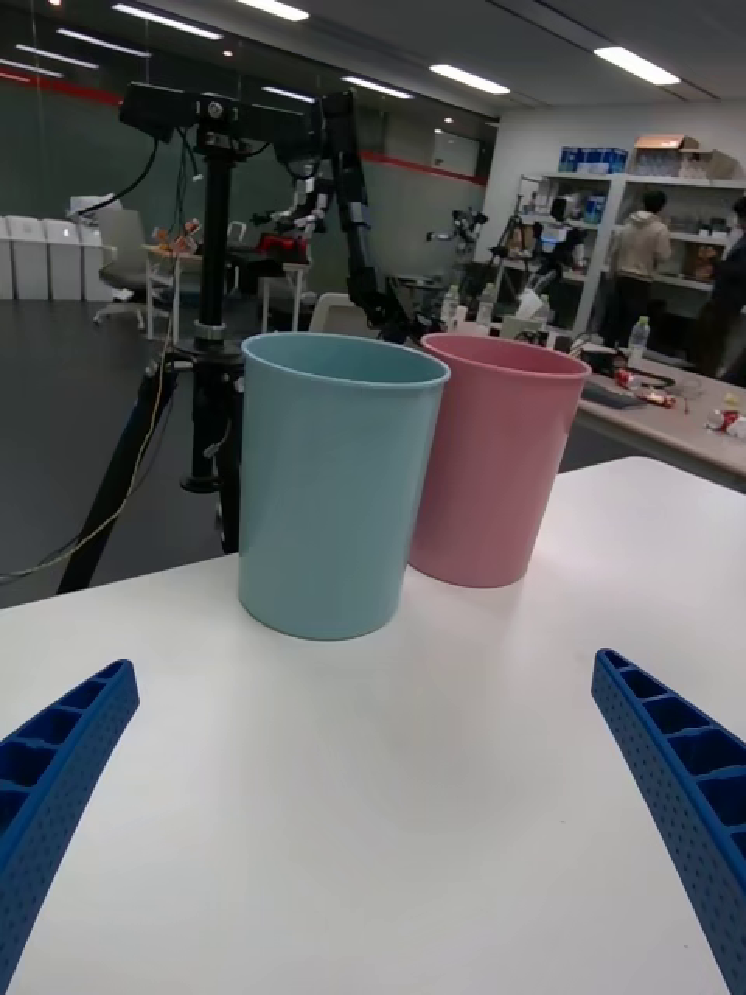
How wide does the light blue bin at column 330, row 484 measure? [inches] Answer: Close to 5.7 in.
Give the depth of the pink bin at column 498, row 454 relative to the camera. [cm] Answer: Roughly 54.9 cm from the viewpoint.
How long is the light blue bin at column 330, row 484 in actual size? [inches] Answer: I'd guess 10.5 in.
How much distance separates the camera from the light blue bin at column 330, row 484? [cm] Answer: Roughly 43.9 cm.
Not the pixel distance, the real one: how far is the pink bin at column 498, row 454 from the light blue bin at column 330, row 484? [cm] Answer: 18.3 cm or so.
